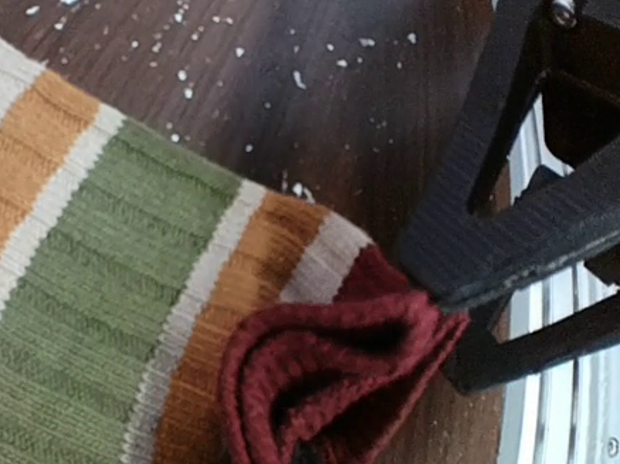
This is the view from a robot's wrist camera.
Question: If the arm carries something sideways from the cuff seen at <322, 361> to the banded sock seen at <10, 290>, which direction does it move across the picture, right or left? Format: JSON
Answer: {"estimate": "left"}

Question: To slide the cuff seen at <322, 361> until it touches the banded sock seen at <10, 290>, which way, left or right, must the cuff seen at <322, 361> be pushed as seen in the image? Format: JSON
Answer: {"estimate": "left"}

